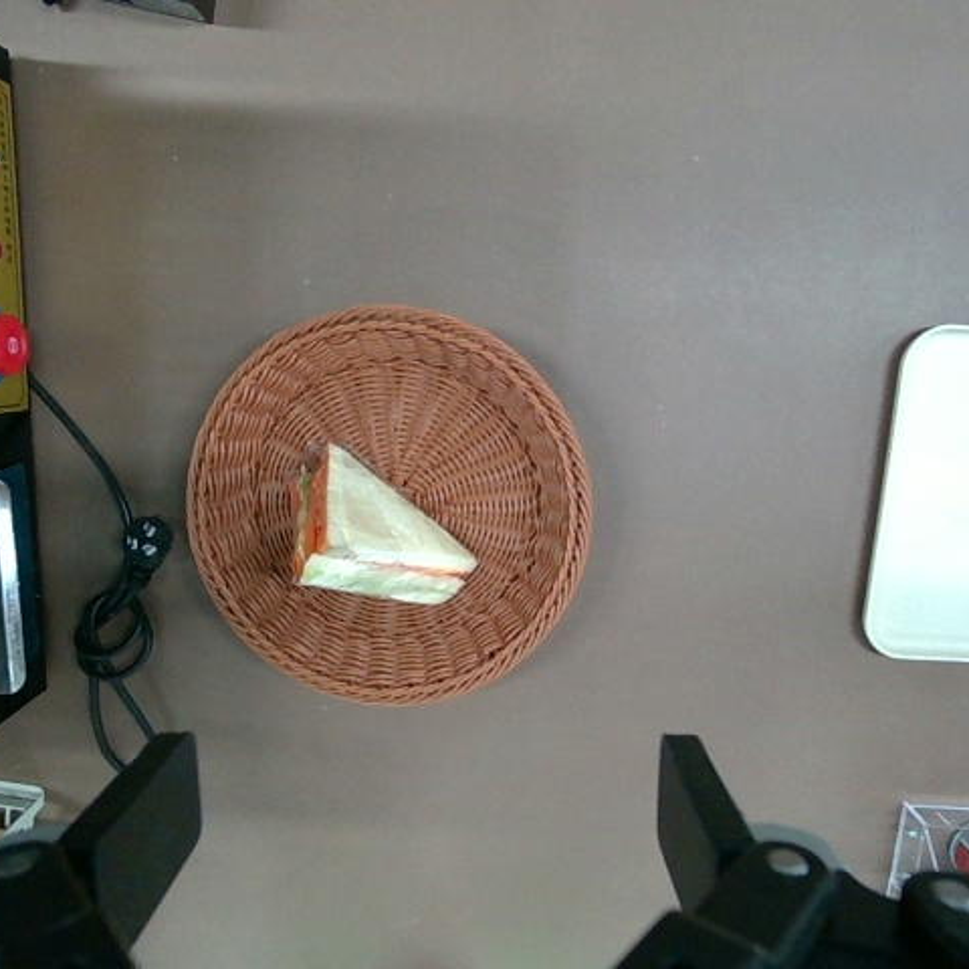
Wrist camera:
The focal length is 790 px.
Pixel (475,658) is 44 mm above the table.
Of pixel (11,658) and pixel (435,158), pixel (435,158) is lower.
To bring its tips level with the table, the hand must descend 455 mm.
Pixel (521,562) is 17 mm above the table.
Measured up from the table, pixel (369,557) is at 113 mm.
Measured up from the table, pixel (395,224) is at 0 mm.
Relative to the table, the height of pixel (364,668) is 37 mm.
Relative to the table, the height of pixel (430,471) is 19 mm.
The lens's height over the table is 606 mm.
